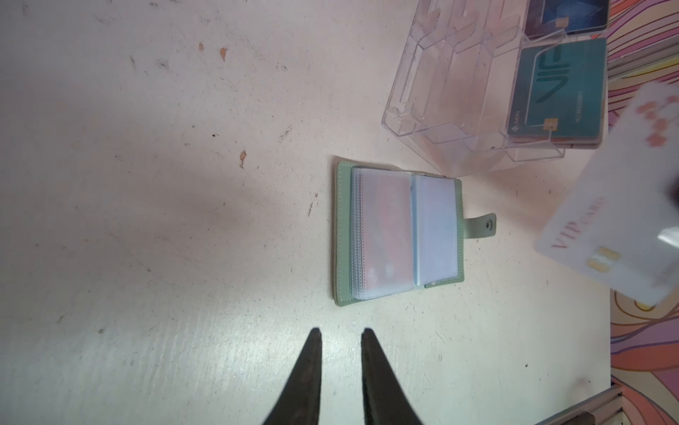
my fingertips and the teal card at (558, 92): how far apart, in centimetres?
roughly 24.5cm

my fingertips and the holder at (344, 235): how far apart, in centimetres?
roughly 9.7cm

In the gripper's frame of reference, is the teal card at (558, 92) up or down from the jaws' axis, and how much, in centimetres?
8.1cm up

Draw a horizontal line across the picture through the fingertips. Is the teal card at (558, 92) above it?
yes

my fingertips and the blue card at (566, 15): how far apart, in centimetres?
roughly 31.4cm

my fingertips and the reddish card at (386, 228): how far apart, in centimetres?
roughly 11.7cm

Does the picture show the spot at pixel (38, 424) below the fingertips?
yes

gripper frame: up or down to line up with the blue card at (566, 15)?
up

